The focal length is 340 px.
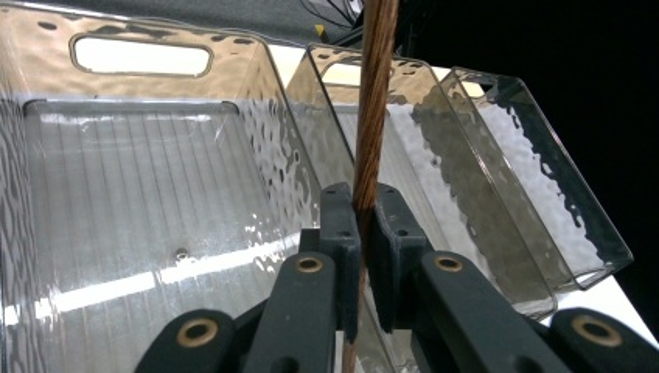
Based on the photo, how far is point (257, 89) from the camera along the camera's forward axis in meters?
0.268

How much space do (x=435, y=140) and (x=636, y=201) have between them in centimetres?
57.2

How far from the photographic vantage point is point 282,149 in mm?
245

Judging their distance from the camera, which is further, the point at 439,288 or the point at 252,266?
the point at 252,266

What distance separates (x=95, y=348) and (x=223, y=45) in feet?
0.685

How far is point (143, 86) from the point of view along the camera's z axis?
0.254 m

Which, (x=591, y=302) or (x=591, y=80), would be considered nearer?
(x=591, y=302)

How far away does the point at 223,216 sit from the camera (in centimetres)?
25.1

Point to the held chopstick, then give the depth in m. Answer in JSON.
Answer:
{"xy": [366, 165], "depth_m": 0.089}

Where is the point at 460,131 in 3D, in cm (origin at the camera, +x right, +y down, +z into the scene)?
(13.0, -5.5, 33.3)

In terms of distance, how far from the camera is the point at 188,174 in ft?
0.832

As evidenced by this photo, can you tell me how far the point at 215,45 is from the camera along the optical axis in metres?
0.245

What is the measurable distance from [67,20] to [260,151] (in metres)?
0.143

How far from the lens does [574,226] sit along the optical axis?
424 millimetres

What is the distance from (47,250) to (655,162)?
885mm

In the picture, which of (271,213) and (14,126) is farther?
(271,213)

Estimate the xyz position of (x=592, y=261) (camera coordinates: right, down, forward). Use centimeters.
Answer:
(32.1, 9.2, 40.8)

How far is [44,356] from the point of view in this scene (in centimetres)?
17.2
